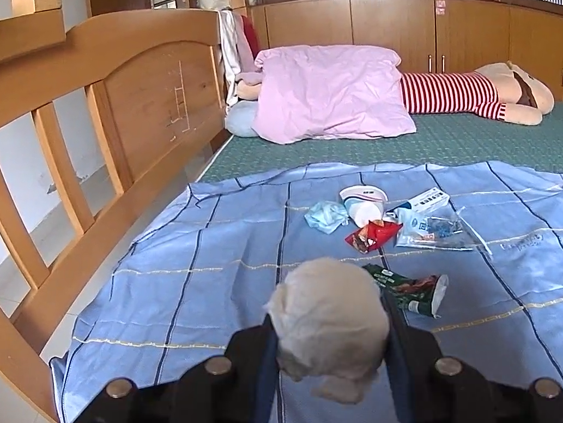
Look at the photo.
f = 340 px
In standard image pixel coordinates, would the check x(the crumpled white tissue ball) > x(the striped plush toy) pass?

no

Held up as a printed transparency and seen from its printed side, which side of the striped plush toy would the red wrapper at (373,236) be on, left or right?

left

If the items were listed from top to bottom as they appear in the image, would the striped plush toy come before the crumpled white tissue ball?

yes

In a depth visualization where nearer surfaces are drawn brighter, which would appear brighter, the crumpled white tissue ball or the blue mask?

the crumpled white tissue ball

